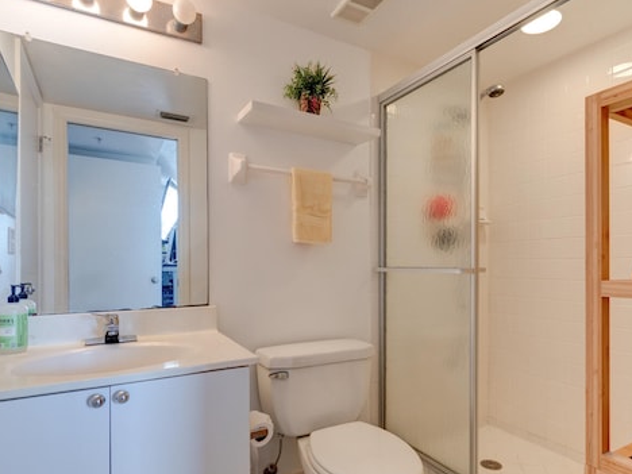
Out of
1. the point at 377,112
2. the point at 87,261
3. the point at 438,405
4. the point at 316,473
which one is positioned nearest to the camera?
the point at 316,473

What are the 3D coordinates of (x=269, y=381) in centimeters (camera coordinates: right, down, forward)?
(-18, 57, 159)

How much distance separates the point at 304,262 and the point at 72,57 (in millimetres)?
1151

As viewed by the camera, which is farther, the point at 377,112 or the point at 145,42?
the point at 377,112

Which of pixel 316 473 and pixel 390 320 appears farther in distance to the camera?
pixel 390 320

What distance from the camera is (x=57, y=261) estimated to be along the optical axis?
4.94ft

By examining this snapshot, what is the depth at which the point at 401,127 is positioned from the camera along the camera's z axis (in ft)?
6.74

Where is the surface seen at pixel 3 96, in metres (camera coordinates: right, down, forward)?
(-0.98, -0.44, 1.41)

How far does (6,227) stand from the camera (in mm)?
1448

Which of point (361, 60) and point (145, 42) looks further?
point (361, 60)

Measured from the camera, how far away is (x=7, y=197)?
1.43 meters

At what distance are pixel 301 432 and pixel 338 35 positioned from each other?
1.81 metres

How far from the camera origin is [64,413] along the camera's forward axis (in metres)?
1.00

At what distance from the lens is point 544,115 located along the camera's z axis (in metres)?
2.19

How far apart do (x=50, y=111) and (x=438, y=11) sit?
5.17 feet

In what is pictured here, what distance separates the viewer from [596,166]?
2.39 ft

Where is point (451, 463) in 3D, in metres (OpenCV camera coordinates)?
(0.61, 1.01, 1.70)

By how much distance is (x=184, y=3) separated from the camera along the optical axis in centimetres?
164

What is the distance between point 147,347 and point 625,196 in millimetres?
2180

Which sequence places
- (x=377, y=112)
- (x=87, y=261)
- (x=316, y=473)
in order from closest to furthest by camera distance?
(x=316, y=473) → (x=87, y=261) → (x=377, y=112)

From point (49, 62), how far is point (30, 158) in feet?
1.13

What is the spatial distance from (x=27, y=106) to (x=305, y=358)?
132 cm

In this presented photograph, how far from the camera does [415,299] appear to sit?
1.94 metres
